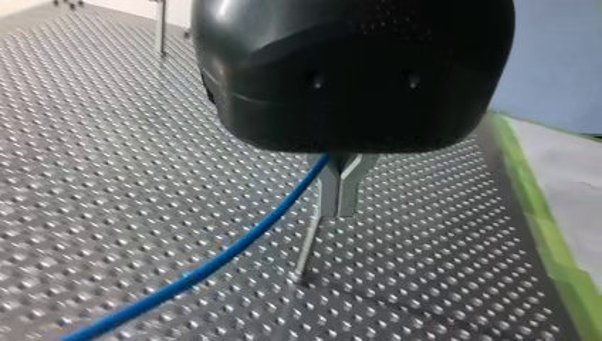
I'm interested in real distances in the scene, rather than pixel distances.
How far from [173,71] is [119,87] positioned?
99 millimetres

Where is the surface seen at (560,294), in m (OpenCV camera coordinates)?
(0.247, 0.108, 0.420)

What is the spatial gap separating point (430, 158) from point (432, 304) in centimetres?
27.4

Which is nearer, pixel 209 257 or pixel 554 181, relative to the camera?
pixel 209 257

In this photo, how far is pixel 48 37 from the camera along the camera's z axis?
64.9 cm

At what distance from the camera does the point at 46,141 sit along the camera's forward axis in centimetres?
44.0

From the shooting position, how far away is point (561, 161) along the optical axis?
70.0 cm

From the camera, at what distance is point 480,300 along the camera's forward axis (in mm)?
389

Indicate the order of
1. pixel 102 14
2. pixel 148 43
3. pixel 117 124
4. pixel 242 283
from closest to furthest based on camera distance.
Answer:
1. pixel 242 283
2. pixel 117 124
3. pixel 148 43
4. pixel 102 14

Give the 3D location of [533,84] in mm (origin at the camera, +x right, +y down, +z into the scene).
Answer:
(492, -215, 939)

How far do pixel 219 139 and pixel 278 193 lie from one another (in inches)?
4.60

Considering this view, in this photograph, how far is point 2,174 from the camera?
0.39 metres

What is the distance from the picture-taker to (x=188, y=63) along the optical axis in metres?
0.69

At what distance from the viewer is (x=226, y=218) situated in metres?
0.40

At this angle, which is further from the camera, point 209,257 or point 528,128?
point 528,128

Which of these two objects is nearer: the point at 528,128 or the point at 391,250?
the point at 391,250

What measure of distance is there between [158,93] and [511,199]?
48.3cm

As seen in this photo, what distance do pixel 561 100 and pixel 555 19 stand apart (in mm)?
170

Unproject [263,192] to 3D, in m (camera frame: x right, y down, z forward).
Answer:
(-0.044, 0.009, 0.449)

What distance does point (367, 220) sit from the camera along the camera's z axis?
0.45 m

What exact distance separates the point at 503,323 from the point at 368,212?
0.531ft

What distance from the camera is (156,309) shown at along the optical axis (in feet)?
1.01

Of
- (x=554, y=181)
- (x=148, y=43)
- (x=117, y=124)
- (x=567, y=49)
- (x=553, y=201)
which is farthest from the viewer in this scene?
(x=567, y=49)
